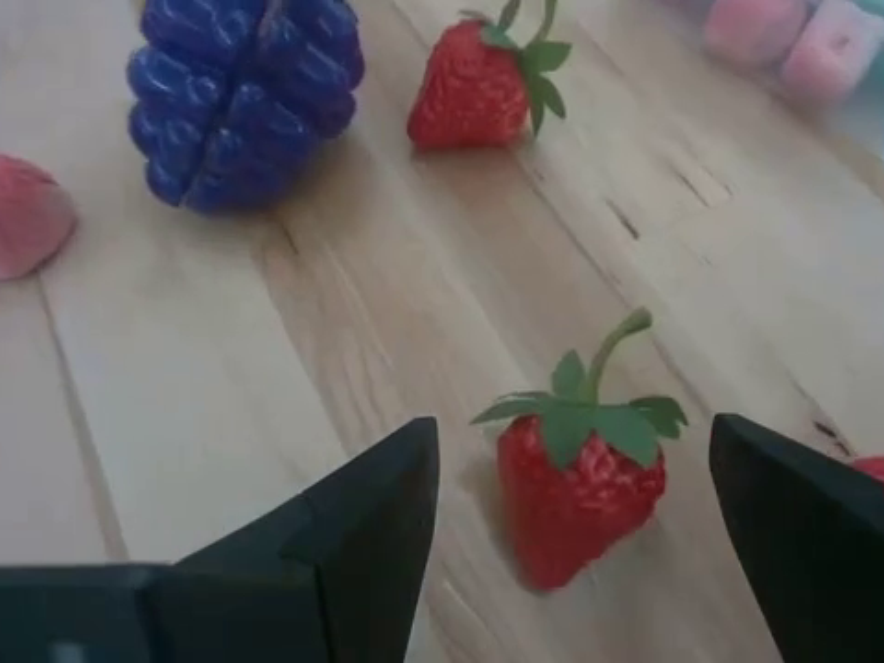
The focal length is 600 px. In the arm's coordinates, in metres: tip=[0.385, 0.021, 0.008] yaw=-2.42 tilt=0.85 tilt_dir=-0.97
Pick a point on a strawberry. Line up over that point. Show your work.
Strawberry: at (575, 468)
Where the gripper would land: (576, 437)
Error right in the image ~ 0.000 m
Error up in the image ~ -0.006 m
Image right, in the arm's axes = (cos(yaw), sin(yaw)) = (cos(-2.42), sin(-2.42)) = (-0.751, -0.661)
Image up, in the arm's axes = (-sin(yaw), cos(yaw)) = (0.661, -0.751)
Move = error right * image right + error up * image up = 0.000 * (-0.751, -0.661) + (-0.006) * (0.661, -0.751) = (-0.004, 0.005) m
Goal = tip + move = (0.385, 0.021) + (-0.004, 0.005) = (0.381, 0.026) m
Length of the move = sqrt((-0.004)**2 + 0.005**2) = 0.006 m
Lined up before moving (within 0.02 m)? 0.006 < 0.02, so yes
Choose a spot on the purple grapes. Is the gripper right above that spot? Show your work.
Purple grapes: at (245, 93)
Where the gripper would land: (576, 437)
Error right in the image ~ -0.072 m
Error up in the image ~ 0.073 m
Image right, in the arm's axes = (cos(yaw), sin(yaw)) = (cos(-2.42), sin(-2.42)) = (-0.751, -0.661)
Image up, in the arm's axes = (-sin(yaw), cos(yaw)) = (0.661, -0.751)
Move = error right * image right + error up * image up = -0.072 * (-0.751, -0.661) + 0.073 * (0.661, -0.751) = (0.102, -0.007) m
Goal = tip + move = (0.385, 0.021) + (0.102, -0.007) = (0.487, 0.014) m
Length of the move = sqrt(0.102**2 + (-0.007)**2) = 0.102 m
Lined up (within 0.02 m)? 0.102 >= 0.02, so no
